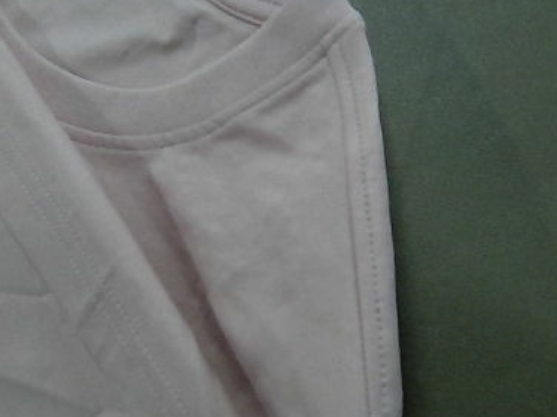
Compute the depth of the hem at pixel <382, 368> in camera coordinates. ~0.182 meters
Estimate the true distance between pixel <72, 255> and the hem at pixel <382, 368>. ~0.103 meters
Please report the distance between the lens and pixel <72, 255>. ~0.217 meters
What's the distance from my viewpoint to pixel <121, 227>? ~0.214 meters
Give the depth of pixel <356, 222> relative to the camera. ~0.201 meters
Find the distance between pixel <536, 304> and the camera. ~0.193 meters
Which object has the greater depth, pixel <151, 15> or pixel <198, 356>? Pixel <151, 15>
Give the depth of pixel <91, 353> relative to the camera. ~0.211 meters
